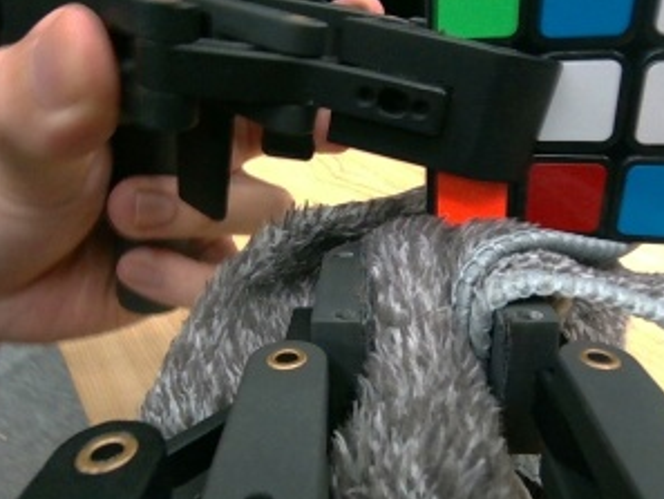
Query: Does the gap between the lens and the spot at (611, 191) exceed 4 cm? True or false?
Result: True.
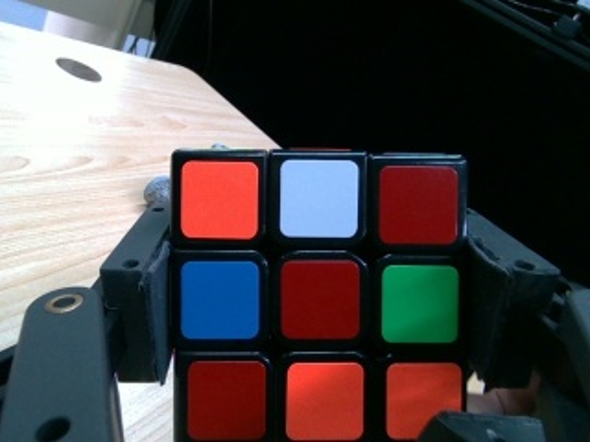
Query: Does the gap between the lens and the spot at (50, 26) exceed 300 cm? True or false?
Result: False.
